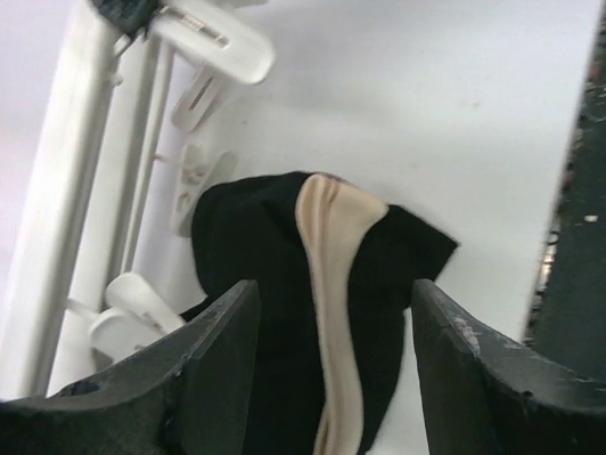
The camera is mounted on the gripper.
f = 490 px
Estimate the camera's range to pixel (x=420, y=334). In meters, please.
0.130 meters, roughly.
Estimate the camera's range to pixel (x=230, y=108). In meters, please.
0.296 meters, roughly.
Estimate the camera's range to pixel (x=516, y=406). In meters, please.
0.060 meters, roughly.
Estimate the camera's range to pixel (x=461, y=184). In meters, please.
0.220 meters, roughly.
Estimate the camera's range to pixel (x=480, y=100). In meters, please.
0.228 meters, roughly.
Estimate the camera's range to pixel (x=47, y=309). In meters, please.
0.144 meters, roughly.
